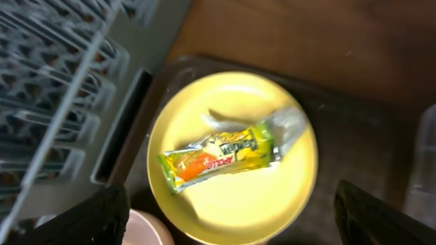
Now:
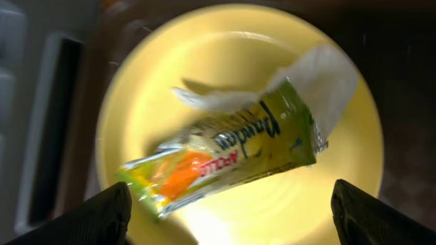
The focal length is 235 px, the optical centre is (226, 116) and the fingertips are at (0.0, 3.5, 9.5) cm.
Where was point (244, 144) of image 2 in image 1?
[237, 153]
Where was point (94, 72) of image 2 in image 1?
[156, 93]
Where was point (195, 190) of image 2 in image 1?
[202, 176]
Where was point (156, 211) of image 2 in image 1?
[174, 187]
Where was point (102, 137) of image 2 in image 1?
[152, 133]
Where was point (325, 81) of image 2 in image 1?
[286, 126]
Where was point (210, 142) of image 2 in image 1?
[217, 148]
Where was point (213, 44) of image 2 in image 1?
[231, 92]
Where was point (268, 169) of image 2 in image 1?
[247, 167]
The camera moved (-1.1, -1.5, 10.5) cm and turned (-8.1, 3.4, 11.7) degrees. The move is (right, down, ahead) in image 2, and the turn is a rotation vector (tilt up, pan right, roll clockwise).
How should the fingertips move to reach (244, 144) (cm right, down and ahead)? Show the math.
Match in image 1: (237, 153)
Lens distortion: small
With the camera's turn undone = (237, 153) rotated by (8.1, -3.4, -11.7) degrees = (227, 118)
Shift in y = 118 - 144 = -26 px
Pixels from centre = 118 - 116 = 2 px
Depth = (focal length · move down - pixels from centre · move ahead) / shift = (235 · (-1.5) - 2 · 10.5) / (-26) = (-352.5 - 21) / (-26) = -373.5 / (-26) = 14.4 cm
Right of the camera = (x - centre x) · depth / focal length = (244 - 226) · 14.4 / 235 = 1.1 cm
Down from the camera = (y - centre y) · depth / focal length = (144 - 116) · 14.4 / 235 = 1.7 cm
Offset = (right, down, depth) - fingertips = (1.1, 1.7, 14.4) - (0.0, 3.5, 9.5) = (1.1, -1.8, 4.9) cm
Would the fingertips close on that exact spot? no
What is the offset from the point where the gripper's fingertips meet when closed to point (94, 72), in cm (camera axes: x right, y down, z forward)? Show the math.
Match in image 1: (156, 93)
Lens distortion: small
With the camera's turn undone = (156, 93) rotated by (8.1, -3.4, -11.7) degrees = (132, 75)
Shift in x = 132 - 94 = 38 px
Pixels from centre = 132 - 226 = -94 px
Depth = (focal length · move right - pixels from centre · move ahead) / shift = (235 · (-1.1) - (-94) · 10.5) / 38 = (-258.5 - (-987)) / 38 = 728.5 / 38 = 19.2 cm
Right of the camera = (x - centre x) · depth / focal length = (94 - 226) · 19.2 / 235 = -10.8 cm
Down from the camera = (y - centre y) · depth / focal length = (72 - 116) · 19.2 / 235 = -3.6 cm
Offset = (right, down, depth) - fingertips = (-10.8, -3.6, 19.2) - (0.0, 3.5, 9.5) = (-10.8, -7.1, 9.7) cm
Would the fingertips close on that exact spot? no
